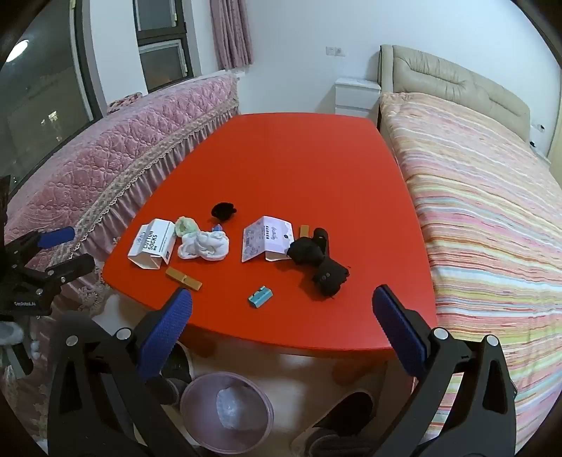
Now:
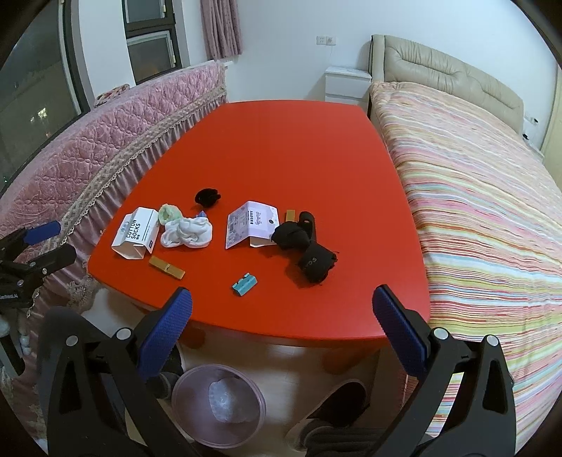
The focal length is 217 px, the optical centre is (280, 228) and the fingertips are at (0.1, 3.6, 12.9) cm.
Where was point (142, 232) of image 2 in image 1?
[159, 244]
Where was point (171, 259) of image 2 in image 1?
[188, 270]
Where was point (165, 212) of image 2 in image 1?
[182, 224]
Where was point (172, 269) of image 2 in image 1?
[189, 280]
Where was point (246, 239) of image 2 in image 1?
[262, 254]
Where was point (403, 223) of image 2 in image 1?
[412, 237]
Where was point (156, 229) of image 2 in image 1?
[172, 241]
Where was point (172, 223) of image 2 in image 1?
[189, 235]
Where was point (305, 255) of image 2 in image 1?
[319, 270]
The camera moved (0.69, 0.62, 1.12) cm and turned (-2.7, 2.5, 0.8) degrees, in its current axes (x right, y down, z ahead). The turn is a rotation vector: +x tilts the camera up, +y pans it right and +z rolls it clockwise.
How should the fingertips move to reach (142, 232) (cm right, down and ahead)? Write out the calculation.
Same point in image 1: (159, 244)
Lens distortion: too large to triangulate
Depth by eye ≈ 25.6 cm
Right of the camera ≈ -19.2 cm
Down from the camera ≈ 0.7 cm
Offset = (right, down, depth) − fingertips = (-19.2, 0.7, 25.6) − (0.1, 3.6, 12.9) = (-19.3, -2.9, 12.7) cm
Between the fingers? no
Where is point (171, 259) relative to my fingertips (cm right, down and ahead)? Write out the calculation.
Same point in image 1: (188, 270)
Lens distortion: too large to triangulate
Depth by eye ≈ 26.6 cm
Right of the camera ≈ -14.9 cm
Down from the camera ≈ 4.2 cm
Offset = (right, down, depth) − fingertips = (-14.9, 4.2, 26.6) − (0.1, 3.6, 12.9) = (-15.0, 0.6, 13.7) cm
Between the fingers? no
